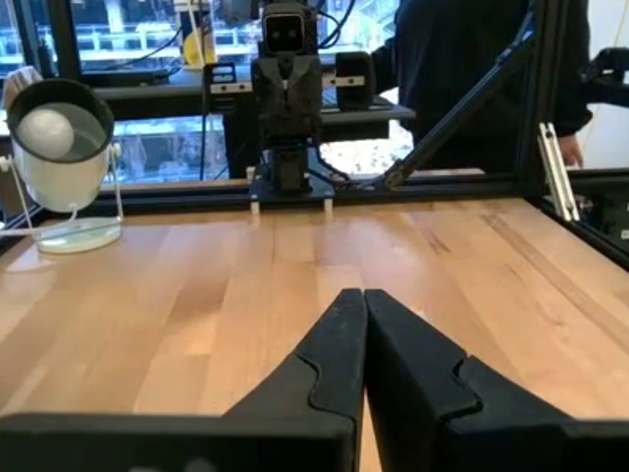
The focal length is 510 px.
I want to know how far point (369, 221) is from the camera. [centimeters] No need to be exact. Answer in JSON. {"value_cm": 70}
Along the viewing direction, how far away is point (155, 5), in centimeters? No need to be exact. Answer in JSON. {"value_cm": 295}
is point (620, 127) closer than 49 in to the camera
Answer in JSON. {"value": false}
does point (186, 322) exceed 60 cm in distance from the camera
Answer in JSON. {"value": false}
